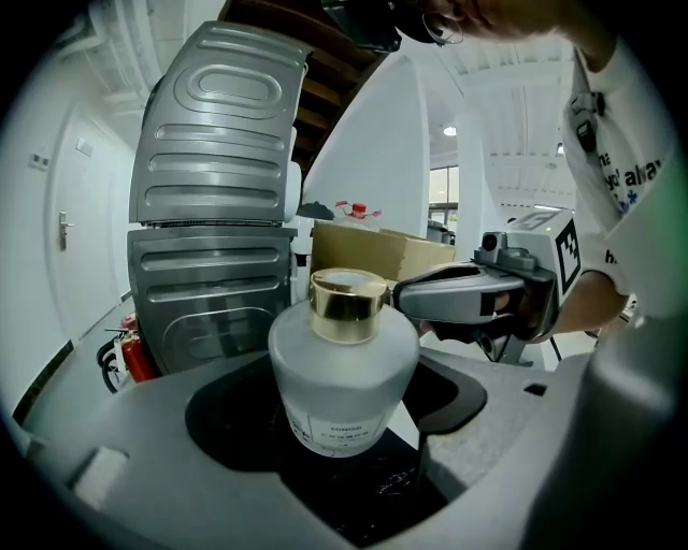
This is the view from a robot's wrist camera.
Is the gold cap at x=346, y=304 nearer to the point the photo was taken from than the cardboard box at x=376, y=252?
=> Yes.
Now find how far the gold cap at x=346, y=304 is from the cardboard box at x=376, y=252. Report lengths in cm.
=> 49.9 cm.
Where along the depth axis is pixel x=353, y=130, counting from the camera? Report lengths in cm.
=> 128.6 cm.
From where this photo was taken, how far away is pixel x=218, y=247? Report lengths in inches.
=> 15.4 in.
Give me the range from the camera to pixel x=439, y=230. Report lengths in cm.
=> 130.9 cm.
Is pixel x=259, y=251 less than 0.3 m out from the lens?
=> No.
